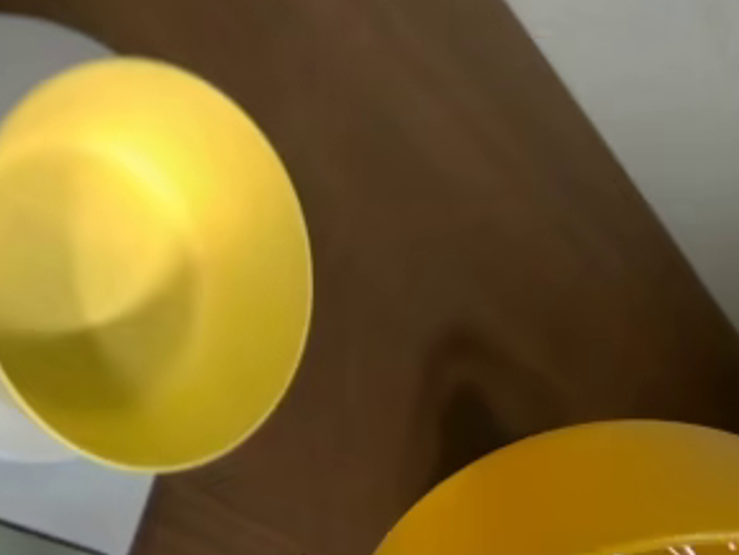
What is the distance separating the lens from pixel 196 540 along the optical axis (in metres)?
0.341

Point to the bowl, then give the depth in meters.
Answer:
[137, 260], 0.287 meters

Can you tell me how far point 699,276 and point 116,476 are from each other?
2.199 ft

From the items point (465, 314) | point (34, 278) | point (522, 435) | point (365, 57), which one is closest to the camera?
point (34, 278)

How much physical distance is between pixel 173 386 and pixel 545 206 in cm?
38.1

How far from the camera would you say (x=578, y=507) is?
3.27 inches

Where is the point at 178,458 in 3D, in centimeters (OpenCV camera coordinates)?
(-5.7, 5.4, 24.5)

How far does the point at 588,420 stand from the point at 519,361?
0.104 m

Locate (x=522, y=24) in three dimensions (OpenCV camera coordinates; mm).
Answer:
(107, -176, 598)

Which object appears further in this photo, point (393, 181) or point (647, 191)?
point (647, 191)

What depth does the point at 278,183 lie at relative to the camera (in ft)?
0.925

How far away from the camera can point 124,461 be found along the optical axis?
23.0 centimetres

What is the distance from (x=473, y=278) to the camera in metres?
0.518

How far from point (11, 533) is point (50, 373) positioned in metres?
0.054

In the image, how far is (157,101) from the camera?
0.260 meters

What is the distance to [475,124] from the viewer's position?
0.539m

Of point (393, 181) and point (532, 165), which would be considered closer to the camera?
point (393, 181)

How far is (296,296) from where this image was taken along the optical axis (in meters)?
0.286
